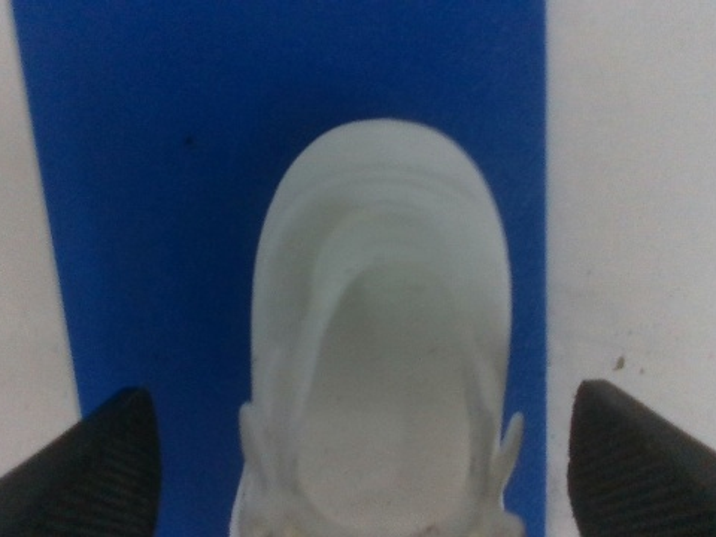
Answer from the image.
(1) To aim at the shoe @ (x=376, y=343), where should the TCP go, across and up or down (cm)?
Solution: right: 0, then up: 1
